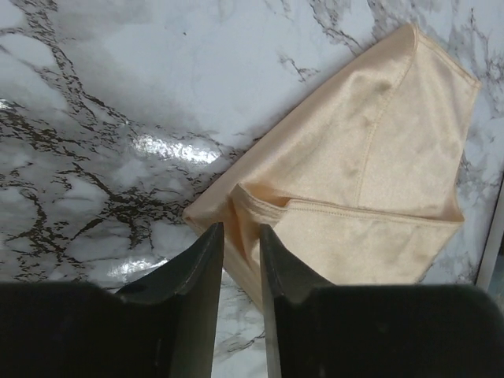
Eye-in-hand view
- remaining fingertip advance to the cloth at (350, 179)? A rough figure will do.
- Approx. 8 cm.
